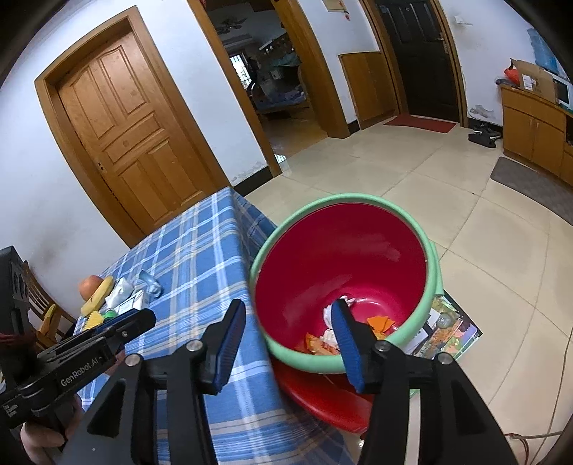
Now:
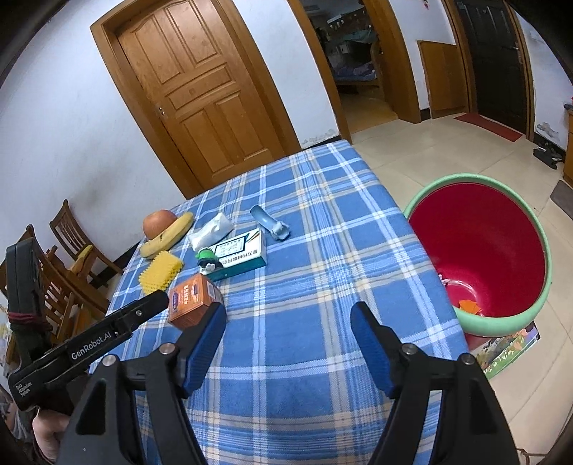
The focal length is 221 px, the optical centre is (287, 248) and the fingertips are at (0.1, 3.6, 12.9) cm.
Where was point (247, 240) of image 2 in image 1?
[134, 300]
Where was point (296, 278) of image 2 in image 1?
[159, 328]
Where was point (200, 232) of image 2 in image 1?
[111, 295]
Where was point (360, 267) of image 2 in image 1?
[196, 317]
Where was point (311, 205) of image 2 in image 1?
[180, 263]
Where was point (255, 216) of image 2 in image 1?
[143, 278]
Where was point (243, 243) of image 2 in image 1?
[132, 303]
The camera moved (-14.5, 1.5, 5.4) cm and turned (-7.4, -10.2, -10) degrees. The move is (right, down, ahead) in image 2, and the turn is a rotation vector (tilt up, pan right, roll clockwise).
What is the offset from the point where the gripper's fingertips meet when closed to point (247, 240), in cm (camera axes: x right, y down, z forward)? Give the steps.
Same point in image 1: (134, 300)
Lens distortion: too large to triangulate
Estimated depth ≈ 27.3 cm
Right of the camera = (x - centre x) * depth / focal length = (247 - 287) * 27.3 / 221 = -4.9 cm
Down from the camera = (y - centre y) * depth / focal length = (240 - 248) * 27.3 / 221 = -1.0 cm
Offset = (right, down, depth) - fingertips = (-4.9, -1.0, 27.3) - (0.1, 3.6, 12.9) = (-5.0, -4.6, 14.4) cm
Is that point where the fingertips would close? no
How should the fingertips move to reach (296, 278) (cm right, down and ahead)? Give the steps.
Same point in image 1: (159, 328)
Lens distortion: too large to triangulate
Estimated depth ≈ 22.9 cm
Right of the camera = (x - centre x) * depth / focal length = (296 - 287) * 22.9 / 221 = 0.9 cm
Down from the camera = (y - centre y) * depth / focal length = (278 - 248) * 22.9 / 221 = 3.1 cm
Offset = (right, down, depth) - fingertips = (0.9, 3.1, 22.9) - (0.1, 3.6, 12.9) = (0.8, -0.5, 10.0) cm
Is that point where the fingertips would close? no
